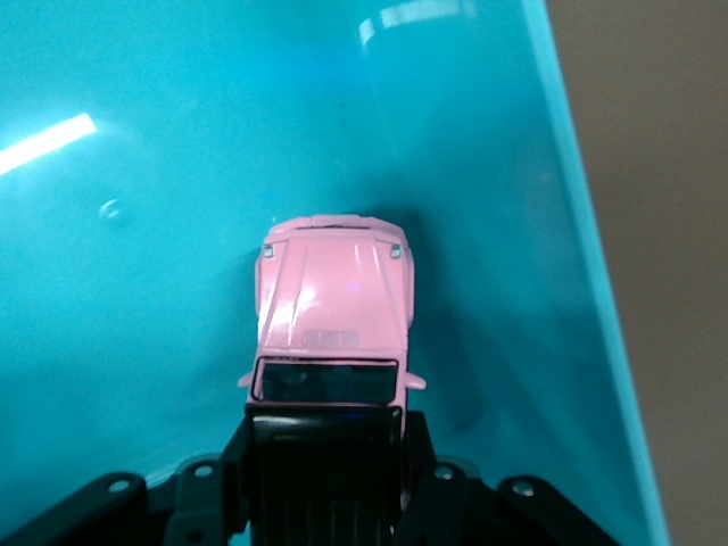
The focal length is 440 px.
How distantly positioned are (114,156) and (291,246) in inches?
2.86

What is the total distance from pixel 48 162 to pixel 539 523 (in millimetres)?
181

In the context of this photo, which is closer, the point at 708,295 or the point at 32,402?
the point at 32,402

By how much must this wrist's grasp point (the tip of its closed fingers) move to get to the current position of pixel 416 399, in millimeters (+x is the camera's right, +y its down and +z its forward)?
(32, -6, 24)

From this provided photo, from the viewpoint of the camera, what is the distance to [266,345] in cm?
13.4

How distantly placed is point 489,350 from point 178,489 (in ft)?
0.35

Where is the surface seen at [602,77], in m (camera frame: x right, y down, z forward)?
(0.096, -0.080, 0.178)

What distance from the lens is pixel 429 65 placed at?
0.14m

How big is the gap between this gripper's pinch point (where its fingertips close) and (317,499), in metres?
0.04

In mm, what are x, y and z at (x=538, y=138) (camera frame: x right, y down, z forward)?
(42, -33, 107)

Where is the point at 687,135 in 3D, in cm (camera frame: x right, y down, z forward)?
(14.0, -6.1, 19.0)

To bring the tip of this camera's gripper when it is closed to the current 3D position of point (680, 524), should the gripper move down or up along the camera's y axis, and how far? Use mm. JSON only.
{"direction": "down", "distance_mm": 72}

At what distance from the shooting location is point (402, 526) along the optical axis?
0.09 m

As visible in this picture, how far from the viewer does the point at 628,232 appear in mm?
194

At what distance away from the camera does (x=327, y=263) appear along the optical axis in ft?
0.46

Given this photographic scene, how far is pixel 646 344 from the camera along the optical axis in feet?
0.68

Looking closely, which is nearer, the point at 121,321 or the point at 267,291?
the point at 267,291

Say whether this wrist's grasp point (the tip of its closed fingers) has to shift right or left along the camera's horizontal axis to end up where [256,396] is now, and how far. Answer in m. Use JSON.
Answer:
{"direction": "left", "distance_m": 0.020}

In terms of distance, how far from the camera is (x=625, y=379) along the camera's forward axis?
0.386ft

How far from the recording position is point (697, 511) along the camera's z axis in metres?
0.23

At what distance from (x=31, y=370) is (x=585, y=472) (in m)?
0.20

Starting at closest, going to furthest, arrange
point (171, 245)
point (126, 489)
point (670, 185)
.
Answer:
point (126, 489), point (171, 245), point (670, 185)

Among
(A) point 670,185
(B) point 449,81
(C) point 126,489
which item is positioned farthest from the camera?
(A) point 670,185

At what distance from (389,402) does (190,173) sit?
0.11 m

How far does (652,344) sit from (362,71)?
0.18 meters

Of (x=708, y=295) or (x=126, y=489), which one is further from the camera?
(x=708, y=295)

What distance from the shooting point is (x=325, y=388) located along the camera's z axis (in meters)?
0.13
